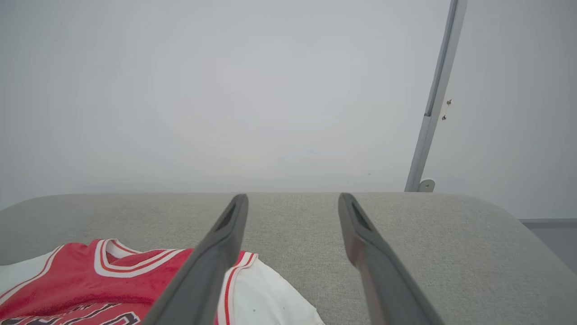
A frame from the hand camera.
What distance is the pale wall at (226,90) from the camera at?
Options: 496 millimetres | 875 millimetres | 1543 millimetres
496 millimetres
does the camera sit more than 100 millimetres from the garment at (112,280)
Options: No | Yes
Yes
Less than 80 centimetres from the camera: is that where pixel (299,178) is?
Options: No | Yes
Yes
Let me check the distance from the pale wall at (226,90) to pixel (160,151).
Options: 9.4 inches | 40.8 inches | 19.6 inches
9.4 inches
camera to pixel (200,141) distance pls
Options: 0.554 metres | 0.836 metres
0.554 metres
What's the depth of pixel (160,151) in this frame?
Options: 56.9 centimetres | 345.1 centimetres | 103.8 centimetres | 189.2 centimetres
56.9 centimetres
